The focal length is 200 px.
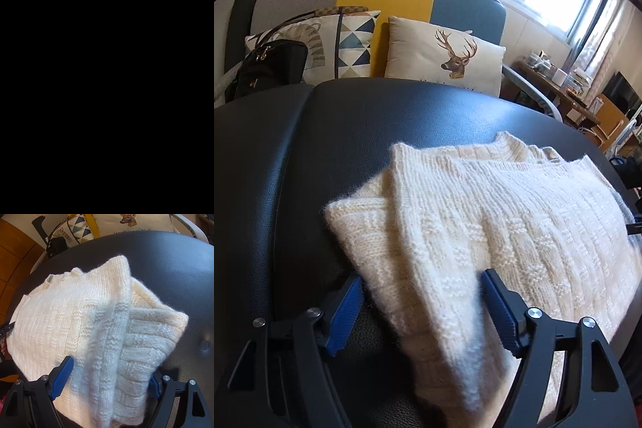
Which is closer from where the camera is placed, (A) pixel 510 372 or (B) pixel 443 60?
(A) pixel 510 372

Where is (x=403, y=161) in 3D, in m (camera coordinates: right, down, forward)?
(-0.018, -0.038, 0.143)

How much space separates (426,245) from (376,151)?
0.126 m

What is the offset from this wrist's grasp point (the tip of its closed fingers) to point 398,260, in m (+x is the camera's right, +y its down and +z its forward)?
(-0.012, -0.013, -0.024)

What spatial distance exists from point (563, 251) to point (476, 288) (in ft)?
0.265

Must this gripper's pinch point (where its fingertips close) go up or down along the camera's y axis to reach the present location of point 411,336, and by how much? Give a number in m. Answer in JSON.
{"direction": "down", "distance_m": 0.023}

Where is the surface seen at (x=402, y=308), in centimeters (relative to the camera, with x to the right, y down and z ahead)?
(-1.2, 4.7, 9.2)

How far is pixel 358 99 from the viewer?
23.8 centimetres

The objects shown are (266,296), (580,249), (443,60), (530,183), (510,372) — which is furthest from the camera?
(443,60)

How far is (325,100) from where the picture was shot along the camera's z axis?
22.4cm

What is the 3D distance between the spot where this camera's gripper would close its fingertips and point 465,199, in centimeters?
5.7

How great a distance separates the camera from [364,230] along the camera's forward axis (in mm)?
111

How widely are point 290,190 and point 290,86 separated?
0.246 meters

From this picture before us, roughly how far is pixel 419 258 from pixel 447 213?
0.038 metres

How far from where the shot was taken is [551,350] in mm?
48

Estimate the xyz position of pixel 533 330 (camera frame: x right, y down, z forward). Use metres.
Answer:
(0.042, 0.045, 0.061)

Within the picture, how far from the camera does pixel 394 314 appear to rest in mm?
92

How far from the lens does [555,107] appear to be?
0.584m

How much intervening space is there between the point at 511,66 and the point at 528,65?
0.406ft

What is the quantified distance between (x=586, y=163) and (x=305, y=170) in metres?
0.434

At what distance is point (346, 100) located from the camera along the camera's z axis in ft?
0.757

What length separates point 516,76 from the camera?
0.669 metres

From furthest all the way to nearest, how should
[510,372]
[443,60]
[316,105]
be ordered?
[443,60]
[316,105]
[510,372]

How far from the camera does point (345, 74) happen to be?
0.514 m

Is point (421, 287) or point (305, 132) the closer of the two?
point (421, 287)

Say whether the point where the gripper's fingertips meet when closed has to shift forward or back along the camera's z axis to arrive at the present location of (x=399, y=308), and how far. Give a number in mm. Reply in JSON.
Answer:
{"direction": "back", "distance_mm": 37}

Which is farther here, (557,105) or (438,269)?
(557,105)
